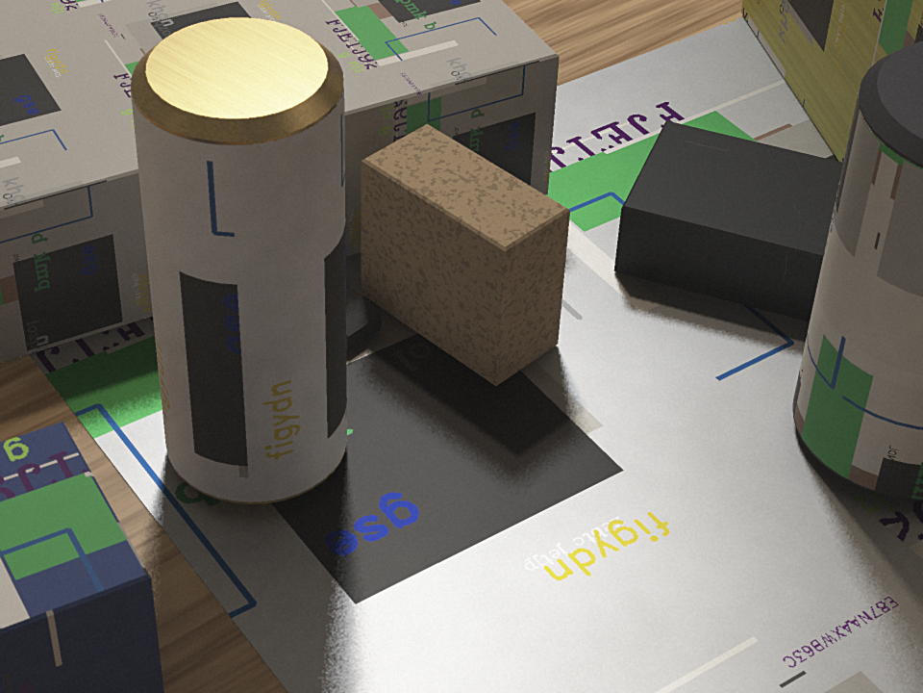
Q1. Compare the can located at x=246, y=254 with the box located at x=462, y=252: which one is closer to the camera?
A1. The can.

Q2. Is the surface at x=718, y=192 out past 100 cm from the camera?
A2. No.

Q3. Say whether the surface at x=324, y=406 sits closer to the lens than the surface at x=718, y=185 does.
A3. Yes.

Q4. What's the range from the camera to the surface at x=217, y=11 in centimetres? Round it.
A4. Around 62 cm.

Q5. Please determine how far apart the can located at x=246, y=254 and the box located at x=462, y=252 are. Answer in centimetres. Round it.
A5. Around 10 cm.

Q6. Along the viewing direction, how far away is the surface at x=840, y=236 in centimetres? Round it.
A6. Around 51 cm.

